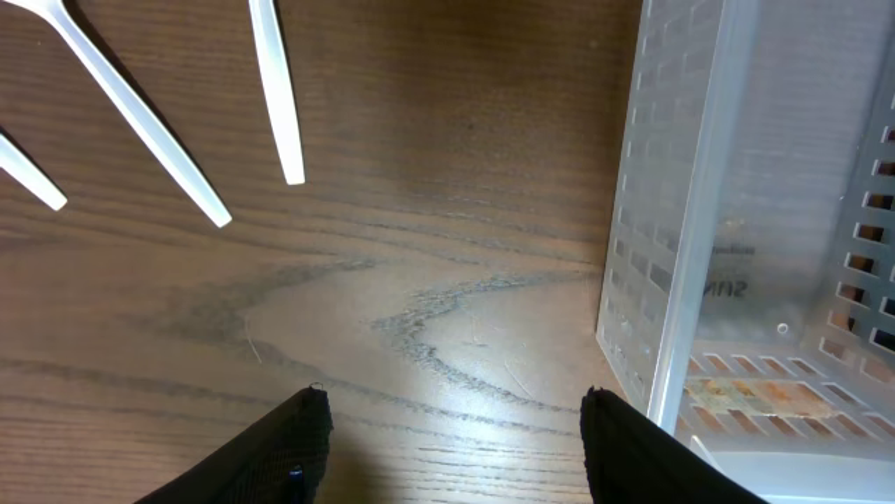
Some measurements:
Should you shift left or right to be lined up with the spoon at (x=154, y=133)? The spoon at (x=154, y=133)? left.
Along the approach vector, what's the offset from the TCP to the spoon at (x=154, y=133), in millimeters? 124 mm ahead.
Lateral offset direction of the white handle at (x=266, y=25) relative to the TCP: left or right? Left, judging by the image.
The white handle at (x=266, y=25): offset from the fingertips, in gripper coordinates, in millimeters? Shift 75 mm to the left, 74 mm up and 134 mm forward.
